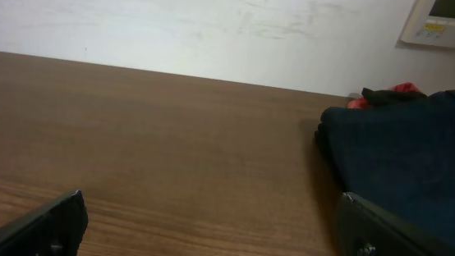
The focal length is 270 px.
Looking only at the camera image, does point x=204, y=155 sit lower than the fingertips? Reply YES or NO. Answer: NO
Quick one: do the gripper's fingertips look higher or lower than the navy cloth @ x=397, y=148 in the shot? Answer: lower
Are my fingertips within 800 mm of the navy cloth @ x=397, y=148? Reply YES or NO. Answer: YES
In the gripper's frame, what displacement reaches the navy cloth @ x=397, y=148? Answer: right: 256 mm / down: 132 mm / forward: 237 mm
